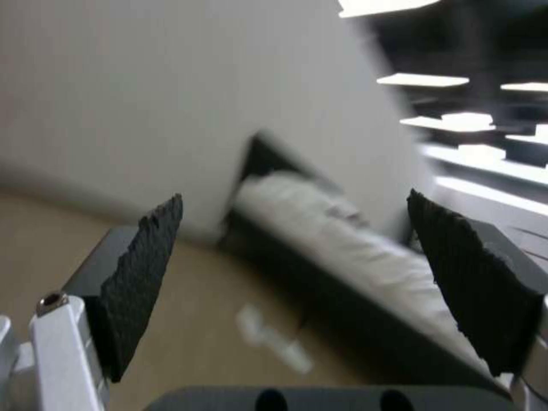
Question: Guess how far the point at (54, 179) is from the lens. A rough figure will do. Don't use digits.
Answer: one hundred forty-four centimetres

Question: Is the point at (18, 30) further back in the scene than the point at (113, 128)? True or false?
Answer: false

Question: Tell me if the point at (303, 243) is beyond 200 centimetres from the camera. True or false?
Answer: false

